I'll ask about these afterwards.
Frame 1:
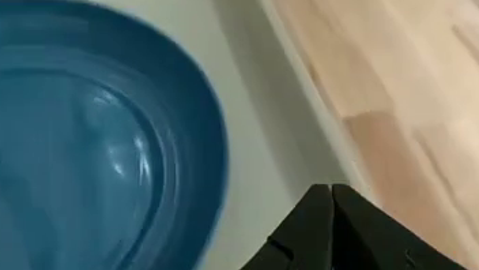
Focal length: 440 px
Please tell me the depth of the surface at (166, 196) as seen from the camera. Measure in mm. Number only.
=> 250
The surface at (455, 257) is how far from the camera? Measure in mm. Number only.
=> 240
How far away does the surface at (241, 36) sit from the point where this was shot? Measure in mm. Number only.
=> 331
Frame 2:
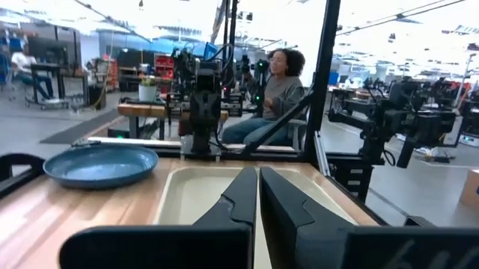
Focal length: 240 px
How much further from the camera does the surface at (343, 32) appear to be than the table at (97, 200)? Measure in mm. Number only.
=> 4044
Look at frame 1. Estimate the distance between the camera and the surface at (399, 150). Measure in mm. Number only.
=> 282
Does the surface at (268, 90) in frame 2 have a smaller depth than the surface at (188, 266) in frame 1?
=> Nope
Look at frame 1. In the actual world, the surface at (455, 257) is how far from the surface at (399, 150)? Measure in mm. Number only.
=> 74
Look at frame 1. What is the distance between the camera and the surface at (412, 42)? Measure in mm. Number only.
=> 343
